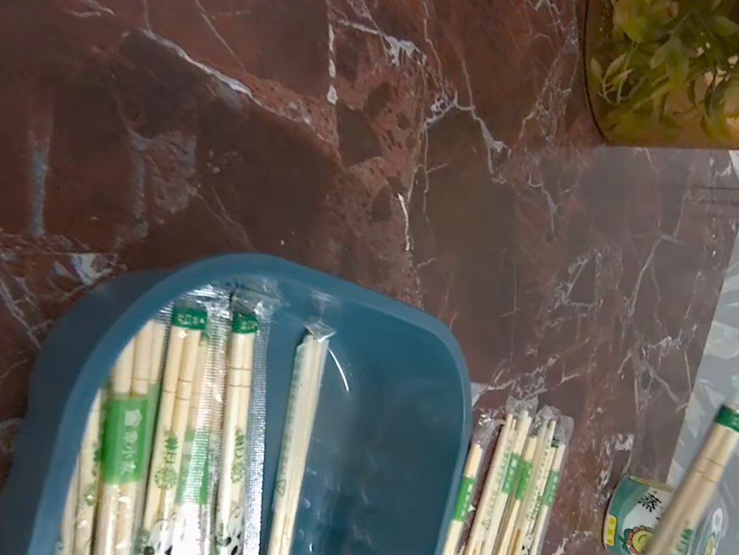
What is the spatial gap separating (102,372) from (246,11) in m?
0.14

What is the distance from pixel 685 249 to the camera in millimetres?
614

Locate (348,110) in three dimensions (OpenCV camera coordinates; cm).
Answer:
(-0.9, -6.6, 25.7)

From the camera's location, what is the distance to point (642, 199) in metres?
0.51

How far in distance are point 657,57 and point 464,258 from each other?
0.571 feet

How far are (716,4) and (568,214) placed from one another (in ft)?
0.45

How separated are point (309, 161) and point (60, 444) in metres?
0.16

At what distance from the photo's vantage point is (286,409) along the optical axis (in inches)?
9.55

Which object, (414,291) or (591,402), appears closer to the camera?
(414,291)

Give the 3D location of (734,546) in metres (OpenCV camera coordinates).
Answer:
(0.461, 0.320, 0.692)

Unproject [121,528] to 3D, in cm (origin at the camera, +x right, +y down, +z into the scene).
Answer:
(-8.4, 8.0, 18.4)

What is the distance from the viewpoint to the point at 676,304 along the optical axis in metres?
0.62

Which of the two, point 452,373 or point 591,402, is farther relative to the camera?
point 591,402

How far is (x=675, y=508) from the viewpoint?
0.700 feet

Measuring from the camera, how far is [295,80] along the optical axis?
9.27 inches

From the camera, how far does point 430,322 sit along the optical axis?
0.21 metres

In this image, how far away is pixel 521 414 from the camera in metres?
0.40

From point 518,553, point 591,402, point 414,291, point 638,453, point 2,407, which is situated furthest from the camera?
point 638,453

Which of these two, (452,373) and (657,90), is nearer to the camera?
(452,373)

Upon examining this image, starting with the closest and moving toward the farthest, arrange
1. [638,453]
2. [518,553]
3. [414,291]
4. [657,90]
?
[414,291]
[657,90]
[518,553]
[638,453]

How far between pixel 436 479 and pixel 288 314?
0.09m

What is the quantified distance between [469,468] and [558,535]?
7.44 inches

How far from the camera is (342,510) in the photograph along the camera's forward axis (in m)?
0.26
